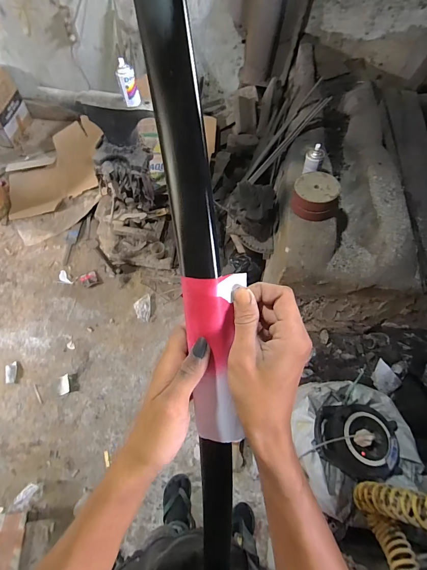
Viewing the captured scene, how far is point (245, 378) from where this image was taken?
0.835ft

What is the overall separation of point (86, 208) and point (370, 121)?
165.6 centimetres

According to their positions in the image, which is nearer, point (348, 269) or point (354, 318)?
point (348, 269)

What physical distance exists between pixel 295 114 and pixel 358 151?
15.03 inches

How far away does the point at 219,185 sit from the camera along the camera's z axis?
1982 mm

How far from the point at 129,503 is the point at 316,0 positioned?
7.507 ft

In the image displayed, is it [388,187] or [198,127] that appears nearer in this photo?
[198,127]

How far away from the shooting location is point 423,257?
3.903ft

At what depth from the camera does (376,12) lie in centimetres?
171.4

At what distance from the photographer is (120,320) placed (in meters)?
1.70

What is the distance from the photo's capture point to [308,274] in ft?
3.88

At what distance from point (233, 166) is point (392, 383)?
5.067 feet

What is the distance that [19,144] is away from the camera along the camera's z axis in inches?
88.40

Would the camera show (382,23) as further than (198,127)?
Yes

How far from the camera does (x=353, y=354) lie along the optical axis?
1641 mm

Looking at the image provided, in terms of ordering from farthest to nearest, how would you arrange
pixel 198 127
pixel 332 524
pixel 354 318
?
pixel 354 318 → pixel 332 524 → pixel 198 127

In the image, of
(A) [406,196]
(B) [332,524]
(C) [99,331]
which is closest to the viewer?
(B) [332,524]

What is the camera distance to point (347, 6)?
5.611 ft

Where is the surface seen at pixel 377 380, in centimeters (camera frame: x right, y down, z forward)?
(78.1, 45.5, 152.7)

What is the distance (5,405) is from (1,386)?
9.7 cm

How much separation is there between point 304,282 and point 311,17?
154.9 centimetres

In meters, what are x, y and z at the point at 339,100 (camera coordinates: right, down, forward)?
(0.681, -1.002, 1.737)

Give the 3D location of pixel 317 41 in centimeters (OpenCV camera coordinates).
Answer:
(61.1, -143.0, 187.9)
